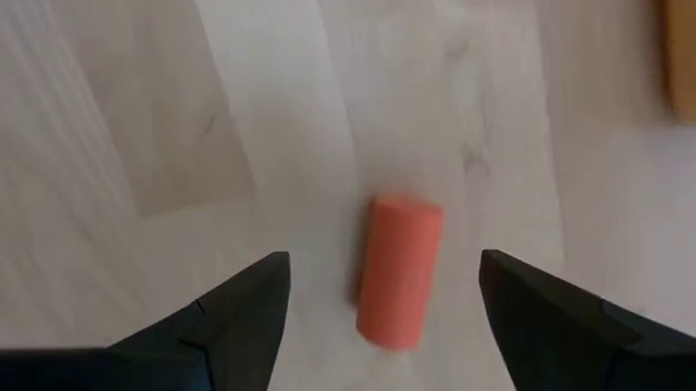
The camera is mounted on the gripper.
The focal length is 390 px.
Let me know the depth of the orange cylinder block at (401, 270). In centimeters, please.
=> 15.6 centimeters.
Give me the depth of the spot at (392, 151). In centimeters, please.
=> 17.4 centimeters.
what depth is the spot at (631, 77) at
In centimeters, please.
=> 18.9 centimeters.
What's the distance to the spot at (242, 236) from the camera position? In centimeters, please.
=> 16.9 centimeters.
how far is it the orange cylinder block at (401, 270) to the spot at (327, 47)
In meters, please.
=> 0.094 meters.
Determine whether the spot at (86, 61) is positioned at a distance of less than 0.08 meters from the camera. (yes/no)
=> No.
